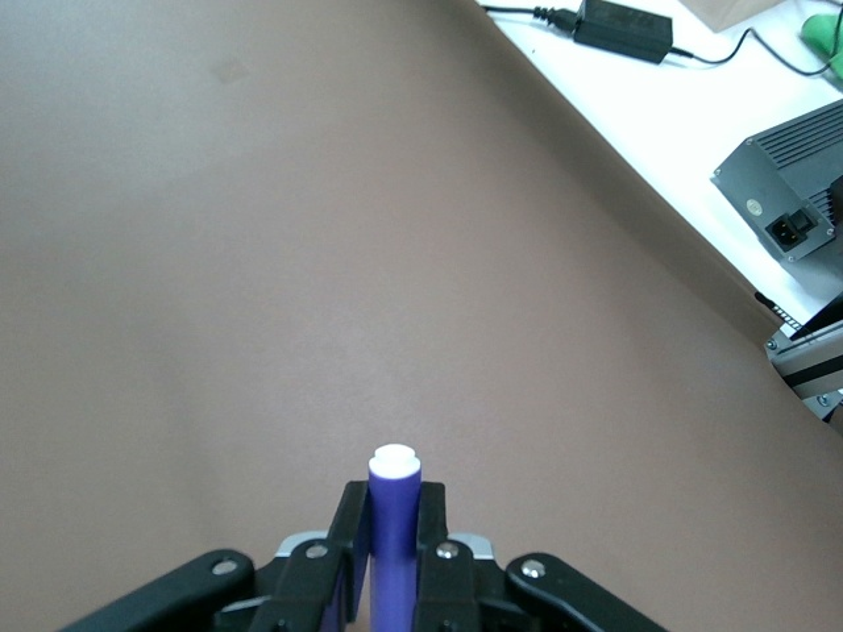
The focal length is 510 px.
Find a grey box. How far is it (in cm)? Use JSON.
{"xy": [790, 198], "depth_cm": 45.3}
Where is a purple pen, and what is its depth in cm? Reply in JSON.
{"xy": [391, 507], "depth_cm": 14.7}
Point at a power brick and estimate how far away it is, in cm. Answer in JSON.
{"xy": [631, 28], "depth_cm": 55.4}
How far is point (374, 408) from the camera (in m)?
0.367
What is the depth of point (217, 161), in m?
0.432
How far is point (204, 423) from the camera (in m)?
0.347
